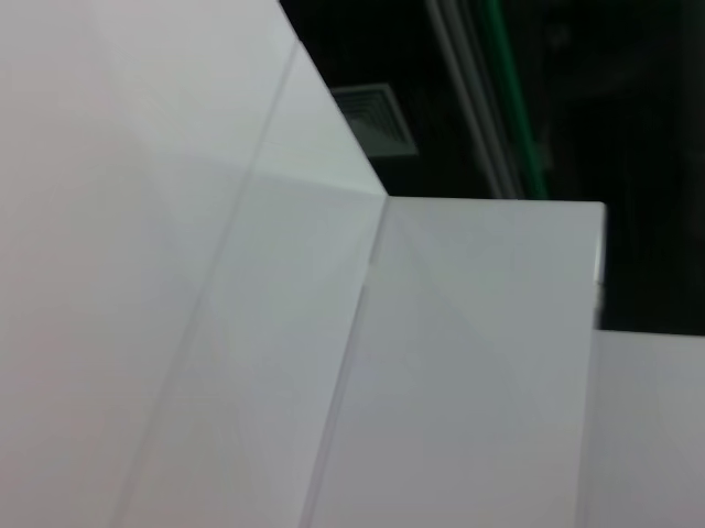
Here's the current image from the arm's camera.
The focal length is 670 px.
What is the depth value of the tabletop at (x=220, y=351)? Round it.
about 0.85 metres
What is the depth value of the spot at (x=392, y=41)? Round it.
about 2.92 metres
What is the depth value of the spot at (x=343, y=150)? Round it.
about 1.16 metres
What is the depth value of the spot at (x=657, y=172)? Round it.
about 3.51 metres
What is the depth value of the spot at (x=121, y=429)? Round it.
about 0.70 metres
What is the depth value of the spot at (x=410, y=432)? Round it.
about 1.09 metres
